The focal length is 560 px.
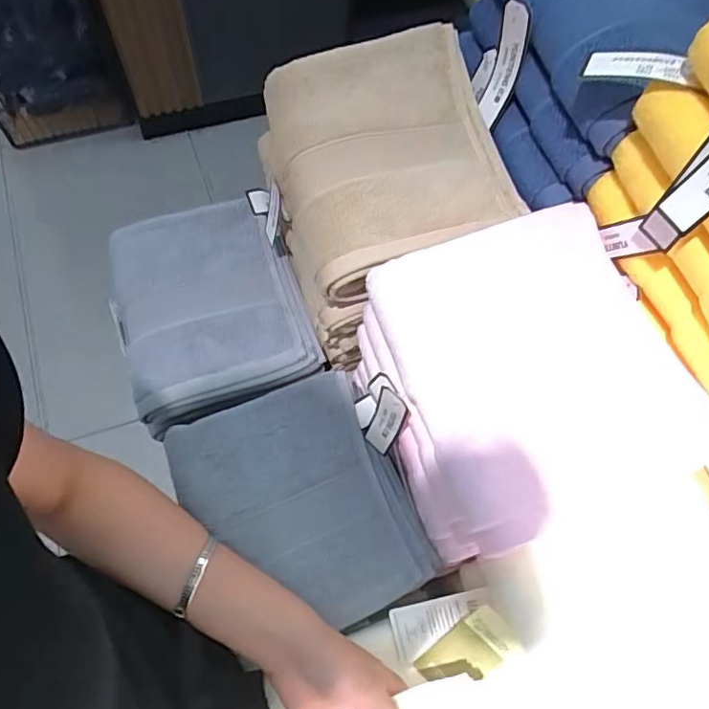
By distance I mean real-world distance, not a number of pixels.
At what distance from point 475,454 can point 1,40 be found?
227.4cm

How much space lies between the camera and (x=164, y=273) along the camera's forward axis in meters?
0.530

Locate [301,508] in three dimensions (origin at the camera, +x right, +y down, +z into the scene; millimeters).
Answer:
(-43, 124, 444)

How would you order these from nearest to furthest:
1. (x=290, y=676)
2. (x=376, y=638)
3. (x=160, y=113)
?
(x=290, y=676)
(x=376, y=638)
(x=160, y=113)

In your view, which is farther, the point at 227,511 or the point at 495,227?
the point at 227,511

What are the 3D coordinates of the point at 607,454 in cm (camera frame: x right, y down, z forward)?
(20.5, 8.2, 45.5)

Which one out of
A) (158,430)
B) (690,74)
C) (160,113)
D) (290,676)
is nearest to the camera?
(690,74)

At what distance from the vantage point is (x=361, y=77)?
0.451 metres

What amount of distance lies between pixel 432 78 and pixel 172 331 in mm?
315

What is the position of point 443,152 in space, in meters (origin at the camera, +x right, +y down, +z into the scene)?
(0.069, -0.158, 0.441)

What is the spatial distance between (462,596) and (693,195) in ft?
1.021

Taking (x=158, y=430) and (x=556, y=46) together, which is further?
(x=158, y=430)

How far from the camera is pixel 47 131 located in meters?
2.049

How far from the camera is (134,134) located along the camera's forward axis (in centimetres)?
204.6

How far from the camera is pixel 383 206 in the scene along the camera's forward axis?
1.353 ft

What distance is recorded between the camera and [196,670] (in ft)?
1.182

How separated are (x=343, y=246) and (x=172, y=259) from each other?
20.4 centimetres

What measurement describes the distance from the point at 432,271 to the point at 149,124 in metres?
1.921

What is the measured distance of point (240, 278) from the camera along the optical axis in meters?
0.545

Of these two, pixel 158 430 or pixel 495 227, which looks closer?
pixel 495 227

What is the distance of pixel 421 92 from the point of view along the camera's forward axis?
45.5 centimetres

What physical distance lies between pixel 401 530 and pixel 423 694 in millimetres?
123

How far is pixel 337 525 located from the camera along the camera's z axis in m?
0.445
